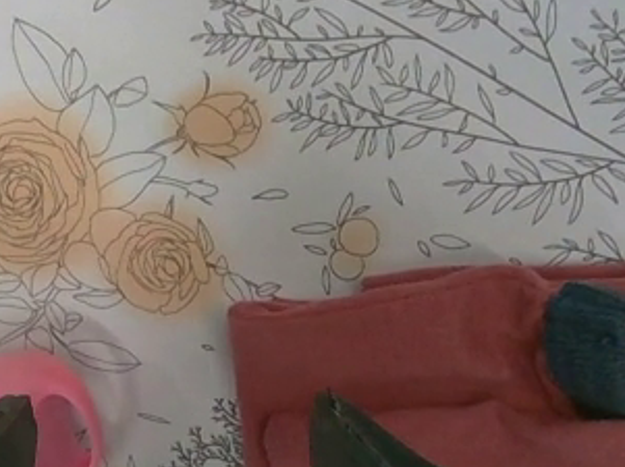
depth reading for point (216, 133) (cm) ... 20.8
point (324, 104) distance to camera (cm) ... 20.6
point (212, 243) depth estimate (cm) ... 21.2
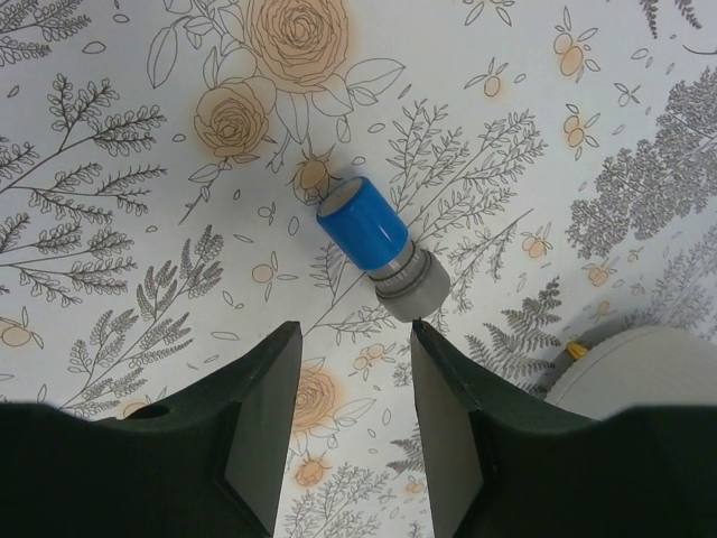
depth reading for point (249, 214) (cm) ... 18.4
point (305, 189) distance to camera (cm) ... 18.7
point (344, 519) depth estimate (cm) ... 28.5
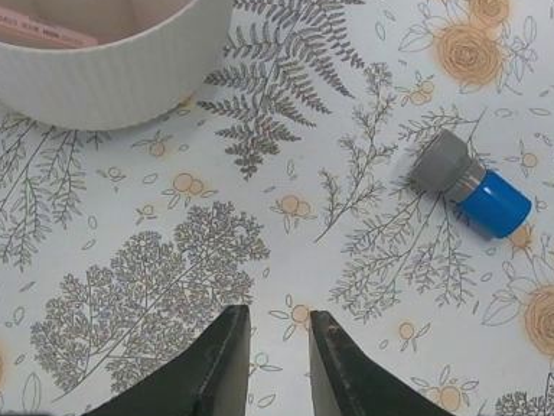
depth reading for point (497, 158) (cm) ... 34.0
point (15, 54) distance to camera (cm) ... 22.7
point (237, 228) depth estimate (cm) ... 30.9
